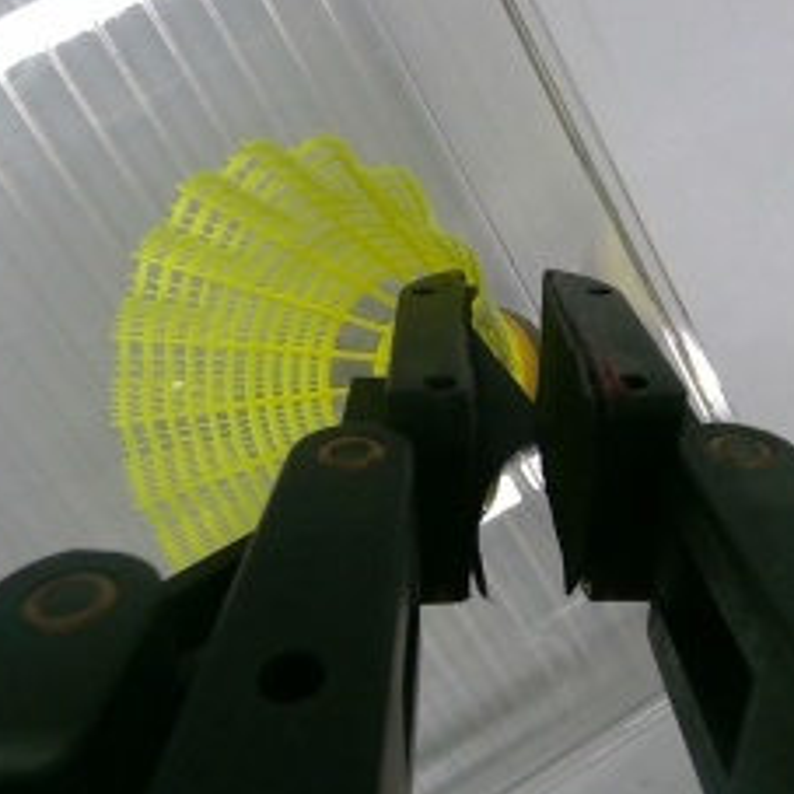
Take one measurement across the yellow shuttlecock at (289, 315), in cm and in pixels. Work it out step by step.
True size: about 7.6 cm
Endpoints: (115, 412), (442, 232)
Apparent size = sqrt((442 - 115)^2 + (412 - 232)^2) = 373 px
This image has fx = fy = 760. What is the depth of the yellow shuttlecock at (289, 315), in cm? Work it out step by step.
Distance = focal length * true size / apparent size = 760 * 7.6 / 373 = 15.5 cm
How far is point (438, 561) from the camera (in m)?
0.09
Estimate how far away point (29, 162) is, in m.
0.15
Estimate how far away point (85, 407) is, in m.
0.16
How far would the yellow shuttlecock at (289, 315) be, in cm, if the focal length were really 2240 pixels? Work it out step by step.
Distance = focal length * true size / apparent size = 2240 * 7.6 / 373 = 45.6 cm
